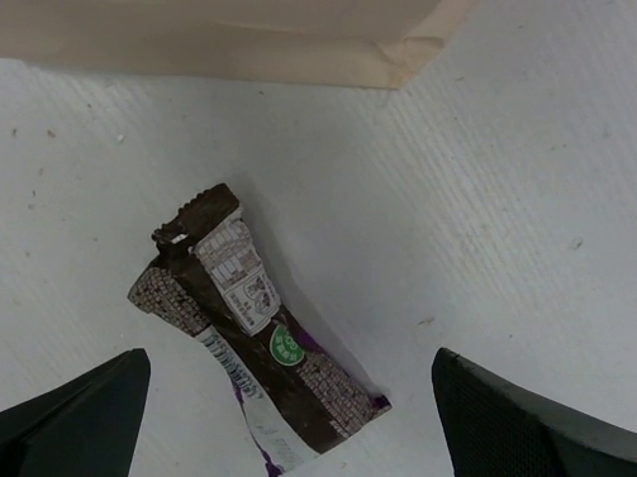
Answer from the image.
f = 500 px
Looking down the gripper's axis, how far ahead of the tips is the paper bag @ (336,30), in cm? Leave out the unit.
7.7

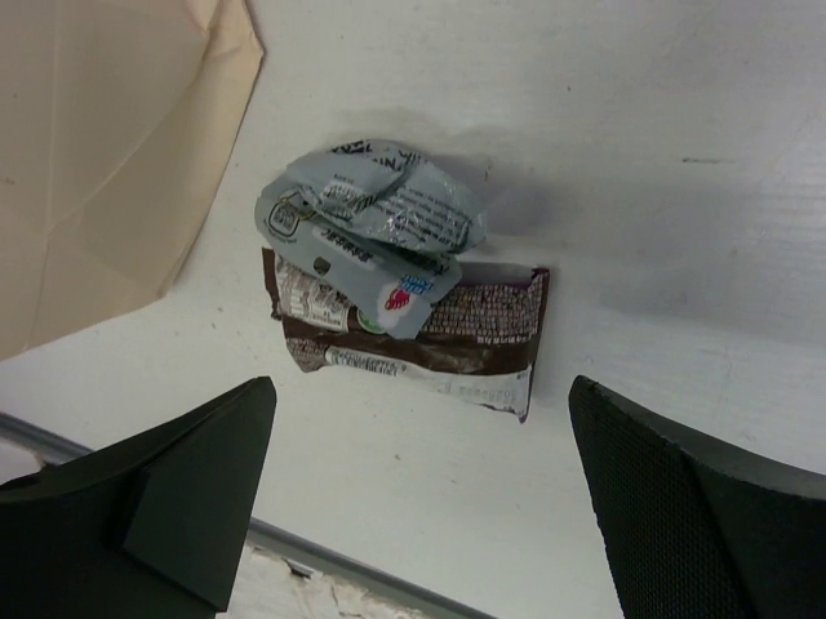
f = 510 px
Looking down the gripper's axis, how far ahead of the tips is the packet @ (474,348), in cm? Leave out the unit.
2.1

